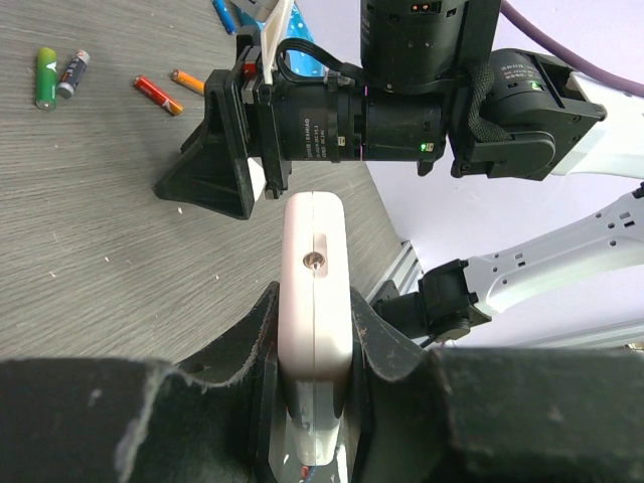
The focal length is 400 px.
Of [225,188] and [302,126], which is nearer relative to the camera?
[302,126]

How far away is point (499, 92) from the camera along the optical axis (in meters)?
0.242

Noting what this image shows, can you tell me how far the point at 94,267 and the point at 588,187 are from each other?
0.766 metres

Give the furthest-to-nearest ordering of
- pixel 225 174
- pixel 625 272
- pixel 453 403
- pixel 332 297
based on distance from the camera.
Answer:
pixel 625 272, pixel 225 174, pixel 332 297, pixel 453 403

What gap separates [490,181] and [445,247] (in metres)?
0.158

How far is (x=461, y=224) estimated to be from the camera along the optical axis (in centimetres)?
78.8

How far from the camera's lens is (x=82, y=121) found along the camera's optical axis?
0.880 feet

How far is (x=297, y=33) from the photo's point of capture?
2.137 ft

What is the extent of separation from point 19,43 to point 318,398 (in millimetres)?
298

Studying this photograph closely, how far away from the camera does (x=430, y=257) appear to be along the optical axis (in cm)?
83.6

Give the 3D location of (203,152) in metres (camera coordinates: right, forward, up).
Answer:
(-0.079, 0.262, 0.061)

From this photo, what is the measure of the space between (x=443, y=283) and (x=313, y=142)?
30.3cm

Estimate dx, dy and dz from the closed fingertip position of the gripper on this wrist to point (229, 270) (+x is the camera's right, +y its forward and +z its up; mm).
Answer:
(-78, 196, -5)

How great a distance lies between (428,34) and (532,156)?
0.334 ft

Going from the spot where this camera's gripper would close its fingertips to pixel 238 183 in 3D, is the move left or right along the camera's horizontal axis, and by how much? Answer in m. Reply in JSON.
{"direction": "left", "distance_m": 0.052}

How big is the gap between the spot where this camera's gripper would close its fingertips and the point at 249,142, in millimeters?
139

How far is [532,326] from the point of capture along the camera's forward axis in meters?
0.805

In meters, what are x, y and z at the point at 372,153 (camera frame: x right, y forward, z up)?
(0.033, 0.264, 0.060)

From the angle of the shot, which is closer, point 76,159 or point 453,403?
point 453,403

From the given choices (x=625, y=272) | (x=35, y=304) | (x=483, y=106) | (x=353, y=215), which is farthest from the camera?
(x=625, y=272)

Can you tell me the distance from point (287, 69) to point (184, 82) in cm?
15.2

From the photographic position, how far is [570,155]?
0.261m

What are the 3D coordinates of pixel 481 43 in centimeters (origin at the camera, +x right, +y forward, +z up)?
(8.6, 21.2, 10.8)

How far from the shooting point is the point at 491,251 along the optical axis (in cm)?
78.8

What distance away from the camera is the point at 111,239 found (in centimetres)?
25.8

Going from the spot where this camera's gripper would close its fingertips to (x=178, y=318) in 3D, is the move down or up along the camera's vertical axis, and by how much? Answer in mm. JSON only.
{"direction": "down", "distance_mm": 36}

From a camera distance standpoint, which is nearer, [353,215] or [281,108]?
[281,108]
